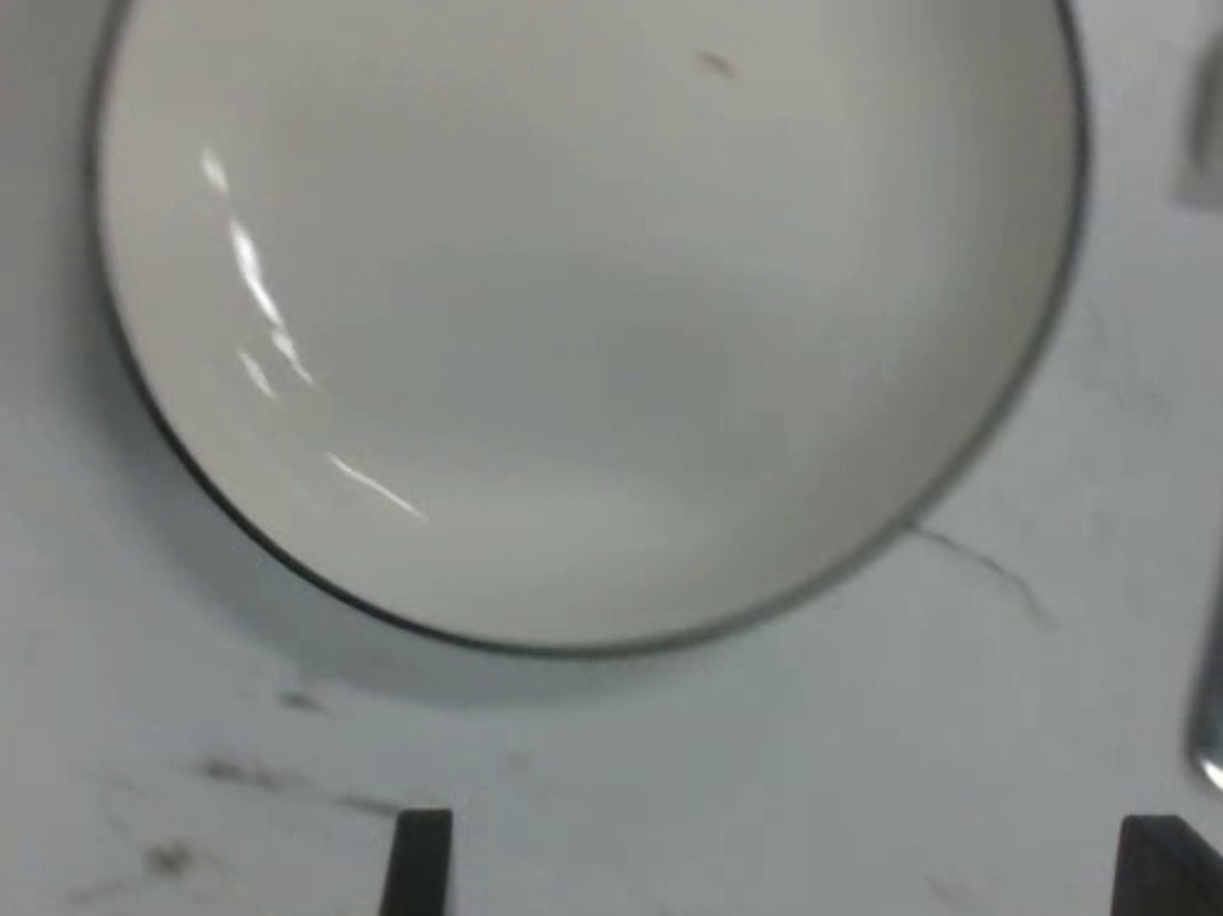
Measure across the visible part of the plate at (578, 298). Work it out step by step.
True size ≈ 16.9 cm
Edge pixels: (121, 327), (1047, 327)
Apparent size = 1047 − 121 = 926 px
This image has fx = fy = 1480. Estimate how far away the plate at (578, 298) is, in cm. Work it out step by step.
Depth = focal length × true size ÷ apparent size = 1480 × 16.9 ÷ 926 = 27.0 cm
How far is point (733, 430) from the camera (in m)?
0.29
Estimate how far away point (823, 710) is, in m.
0.30
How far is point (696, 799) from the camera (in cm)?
29.9
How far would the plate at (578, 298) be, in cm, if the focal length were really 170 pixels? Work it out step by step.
Depth = focal length × true size ÷ apparent size = 170 × 16.9 ÷ 926 = 3.1 cm
